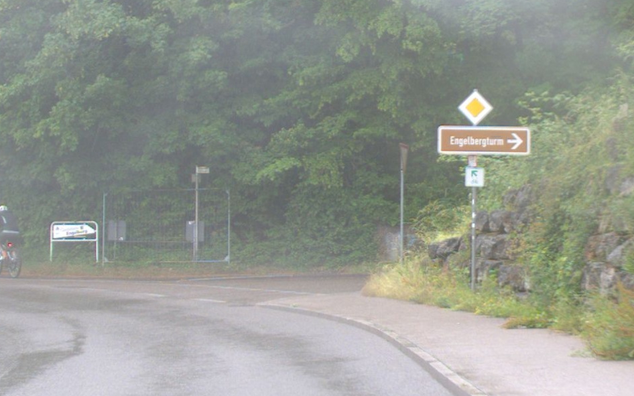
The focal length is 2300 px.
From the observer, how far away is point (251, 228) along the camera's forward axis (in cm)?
5714

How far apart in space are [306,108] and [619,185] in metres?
25.7

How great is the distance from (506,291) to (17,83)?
86.6 ft

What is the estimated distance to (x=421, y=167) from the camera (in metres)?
55.0

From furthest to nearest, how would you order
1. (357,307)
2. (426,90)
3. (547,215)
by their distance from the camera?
1. (426,90)
2. (357,307)
3. (547,215)

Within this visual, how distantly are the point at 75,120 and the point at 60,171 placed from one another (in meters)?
2.42

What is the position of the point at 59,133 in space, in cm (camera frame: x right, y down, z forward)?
(-635, -160, 5700)

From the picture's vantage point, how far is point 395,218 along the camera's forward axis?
56107mm

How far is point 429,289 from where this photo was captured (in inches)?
1601

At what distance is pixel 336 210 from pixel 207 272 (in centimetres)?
354

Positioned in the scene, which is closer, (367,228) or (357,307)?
(357,307)

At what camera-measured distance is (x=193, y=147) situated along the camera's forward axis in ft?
186

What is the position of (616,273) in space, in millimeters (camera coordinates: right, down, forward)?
(3848, 966, 29420)

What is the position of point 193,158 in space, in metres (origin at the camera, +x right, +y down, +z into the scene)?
(-3.09, -0.98, 57.58)

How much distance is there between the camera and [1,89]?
60.4m

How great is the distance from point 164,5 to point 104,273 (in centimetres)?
697

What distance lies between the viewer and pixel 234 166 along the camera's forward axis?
57240mm

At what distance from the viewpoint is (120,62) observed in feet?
188

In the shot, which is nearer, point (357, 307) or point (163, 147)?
point (357, 307)

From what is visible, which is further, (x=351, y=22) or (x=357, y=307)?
(x=351, y=22)

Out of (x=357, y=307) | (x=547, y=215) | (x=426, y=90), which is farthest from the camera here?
(x=426, y=90)

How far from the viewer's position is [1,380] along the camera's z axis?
860 inches

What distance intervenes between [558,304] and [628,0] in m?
24.9
